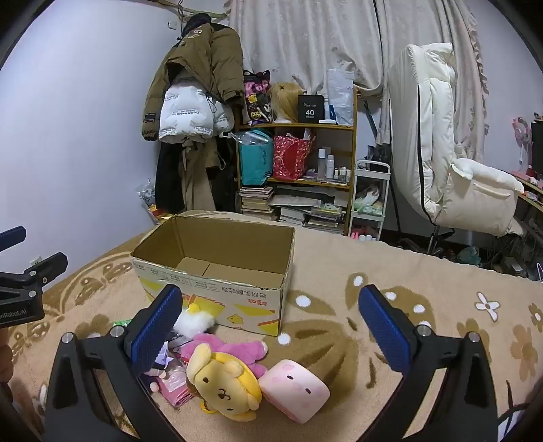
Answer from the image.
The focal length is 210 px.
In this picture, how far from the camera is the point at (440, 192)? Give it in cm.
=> 55.3 centimetres
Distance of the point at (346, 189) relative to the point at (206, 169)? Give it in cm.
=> 85.4 centimetres
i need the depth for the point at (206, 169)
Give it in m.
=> 1.246 metres
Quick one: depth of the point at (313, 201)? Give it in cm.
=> 122.9 centimetres
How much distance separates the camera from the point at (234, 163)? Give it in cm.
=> 135.1 centimetres
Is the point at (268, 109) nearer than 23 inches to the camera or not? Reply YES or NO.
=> NO
